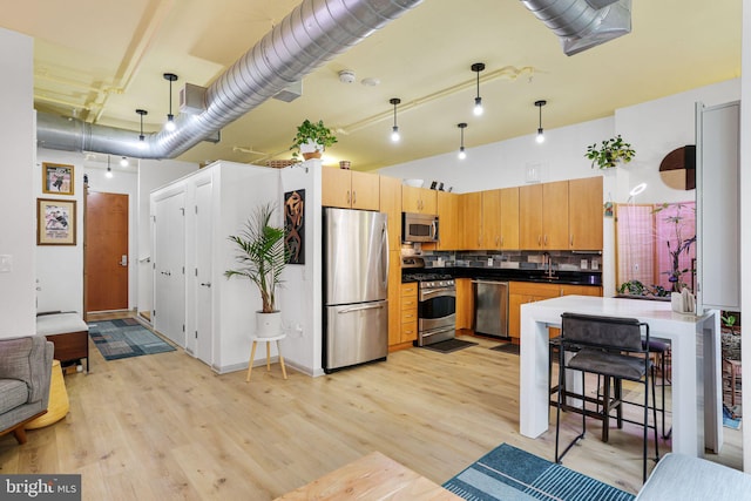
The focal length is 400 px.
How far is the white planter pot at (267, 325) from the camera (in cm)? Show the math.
Edge pixels: (269, 312), (269, 337)
True span ≈ 25.8 cm
Span in the image = 337 − 312 = 25 px
Distance = focal length × true span / span in the image = 400 × 25.8 / 25 = 412.8 cm
